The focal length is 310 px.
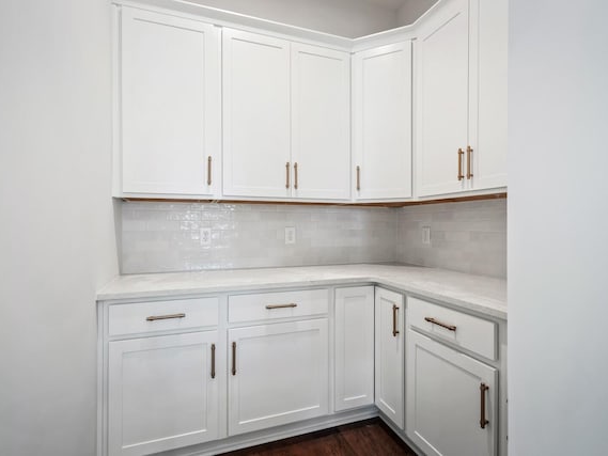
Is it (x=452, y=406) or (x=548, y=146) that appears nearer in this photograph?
(x=548, y=146)

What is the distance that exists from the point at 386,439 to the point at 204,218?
5.64 ft

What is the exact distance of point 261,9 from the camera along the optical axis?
222cm

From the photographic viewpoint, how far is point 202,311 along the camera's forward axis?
60.2 inches

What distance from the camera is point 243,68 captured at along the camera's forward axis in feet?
6.08

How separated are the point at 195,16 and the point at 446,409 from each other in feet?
7.76

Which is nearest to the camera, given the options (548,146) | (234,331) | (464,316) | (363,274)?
(548,146)

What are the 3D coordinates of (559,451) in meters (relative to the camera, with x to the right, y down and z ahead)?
(0.40, 0.35, 0.49)

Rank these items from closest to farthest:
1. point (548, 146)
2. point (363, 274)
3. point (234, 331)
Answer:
point (548, 146)
point (234, 331)
point (363, 274)

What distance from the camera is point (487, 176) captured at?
149 centimetres

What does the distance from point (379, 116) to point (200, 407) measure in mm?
1985

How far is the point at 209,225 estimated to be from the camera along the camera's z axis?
2.10 meters

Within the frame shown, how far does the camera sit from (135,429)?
4.69ft

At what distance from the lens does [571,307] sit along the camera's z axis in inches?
18.9

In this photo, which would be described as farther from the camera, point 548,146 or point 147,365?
point 147,365

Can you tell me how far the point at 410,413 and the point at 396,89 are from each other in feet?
6.18

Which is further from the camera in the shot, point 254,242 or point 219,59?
point 254,242

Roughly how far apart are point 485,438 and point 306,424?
0.98m

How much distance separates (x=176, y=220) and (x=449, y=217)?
1.81 metres

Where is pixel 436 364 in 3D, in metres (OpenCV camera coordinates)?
(0.60, 0.62, 1.41)

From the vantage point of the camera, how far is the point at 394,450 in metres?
1.65

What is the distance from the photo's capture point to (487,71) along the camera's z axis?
147 cm

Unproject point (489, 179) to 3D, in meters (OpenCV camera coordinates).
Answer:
(0.88, -0.23, 1.48)
